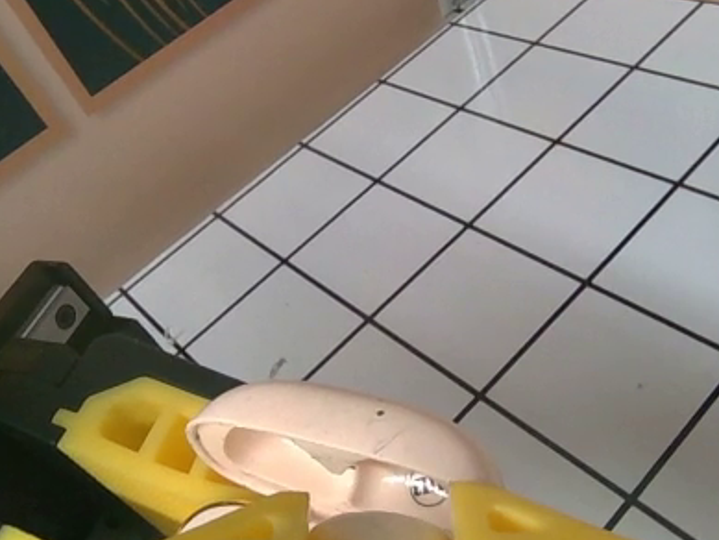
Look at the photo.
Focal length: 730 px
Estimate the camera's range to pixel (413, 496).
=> Roughly 0.103 metres.
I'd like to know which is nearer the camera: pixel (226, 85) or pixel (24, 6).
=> Pixel (24, 6).
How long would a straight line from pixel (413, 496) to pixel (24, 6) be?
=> Roughly 0.559 metres.
